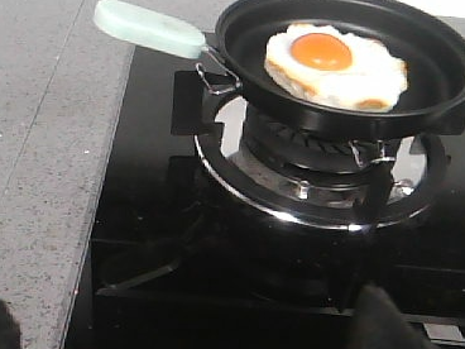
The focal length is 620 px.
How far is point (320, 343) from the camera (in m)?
0.32
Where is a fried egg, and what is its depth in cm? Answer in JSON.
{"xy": [331, 67], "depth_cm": 39.2}
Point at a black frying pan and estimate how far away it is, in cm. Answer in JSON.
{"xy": [444, 111], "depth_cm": 34.6}
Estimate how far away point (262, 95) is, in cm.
35.6
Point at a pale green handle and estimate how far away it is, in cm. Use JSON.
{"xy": [132, 23], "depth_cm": 33.2}
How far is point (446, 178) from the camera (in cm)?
43.9
